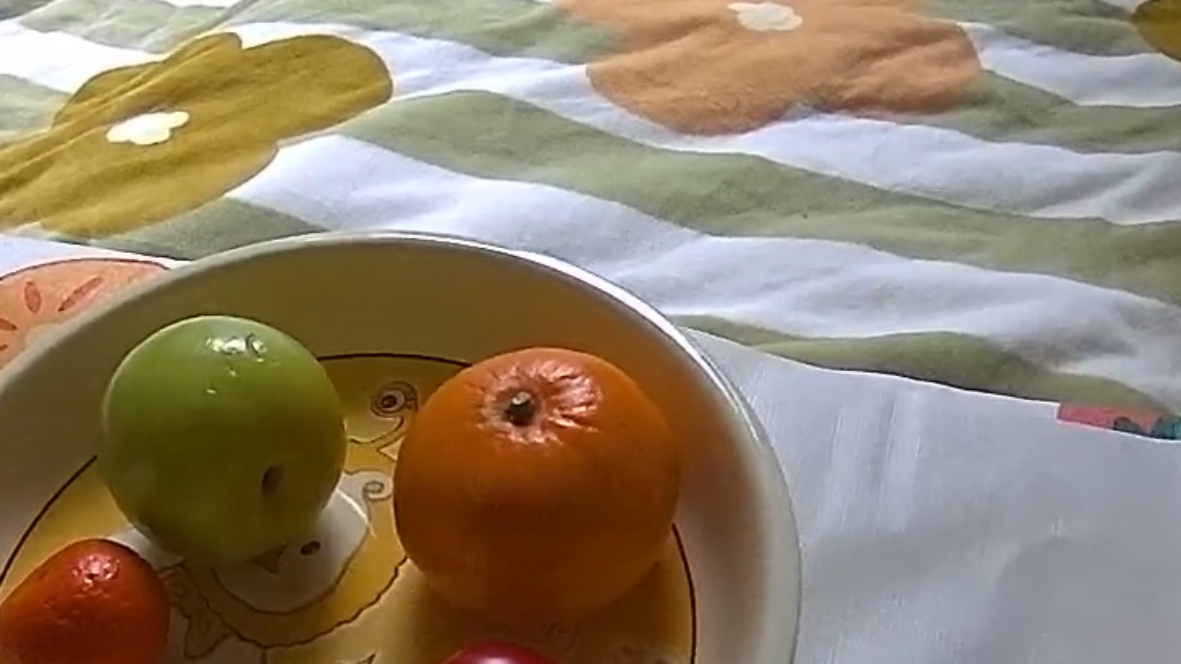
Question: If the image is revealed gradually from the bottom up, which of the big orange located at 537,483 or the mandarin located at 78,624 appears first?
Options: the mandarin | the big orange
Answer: the mandarin

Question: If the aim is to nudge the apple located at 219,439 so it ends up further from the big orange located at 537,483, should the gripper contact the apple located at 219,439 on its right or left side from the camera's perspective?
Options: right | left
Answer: right

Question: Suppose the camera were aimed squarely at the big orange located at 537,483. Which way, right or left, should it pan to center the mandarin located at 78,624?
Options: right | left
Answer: left

